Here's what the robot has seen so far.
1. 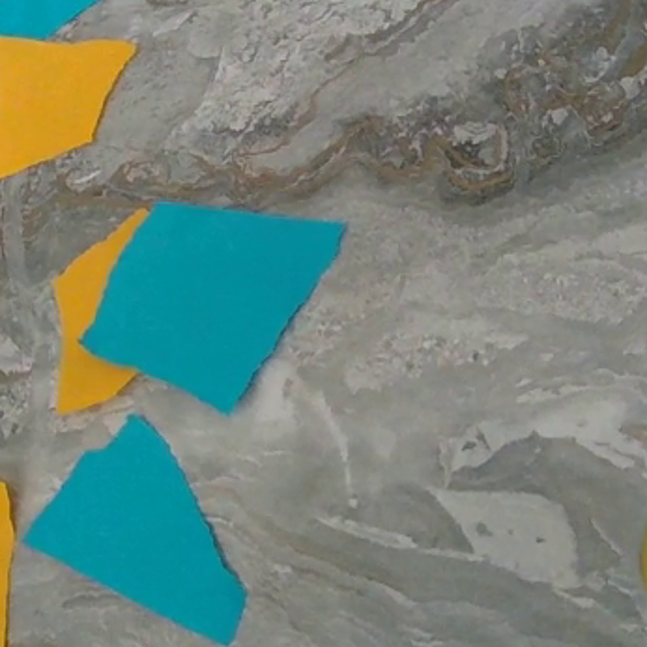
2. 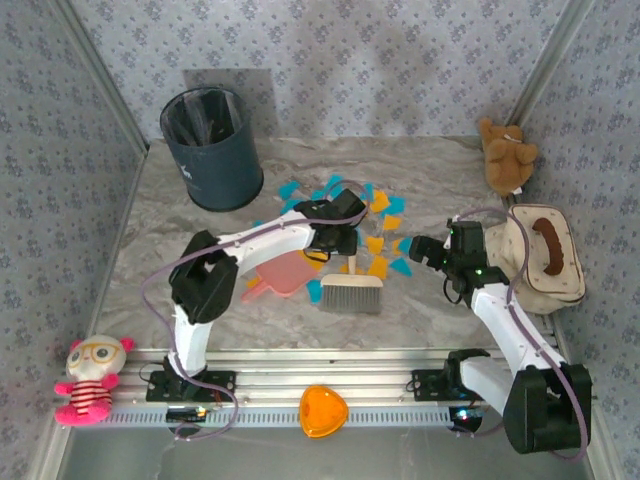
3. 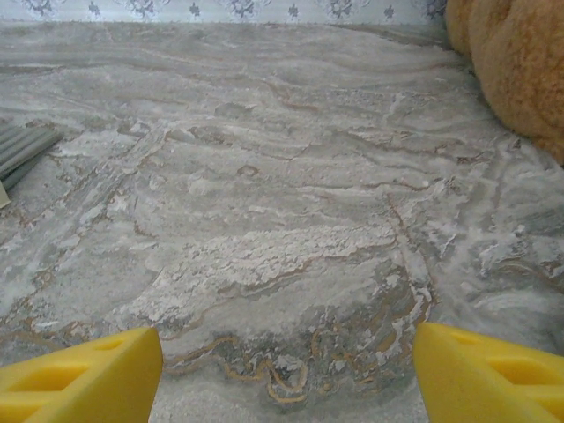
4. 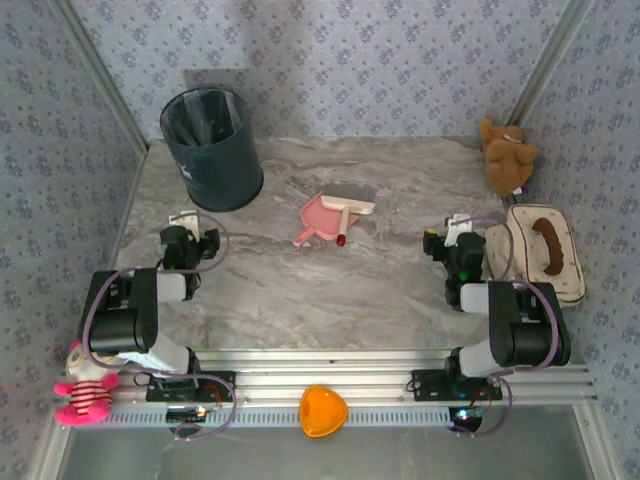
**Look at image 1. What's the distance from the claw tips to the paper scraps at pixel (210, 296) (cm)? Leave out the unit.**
12.2

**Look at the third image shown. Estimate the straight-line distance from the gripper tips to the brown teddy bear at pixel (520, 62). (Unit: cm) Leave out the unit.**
25.6

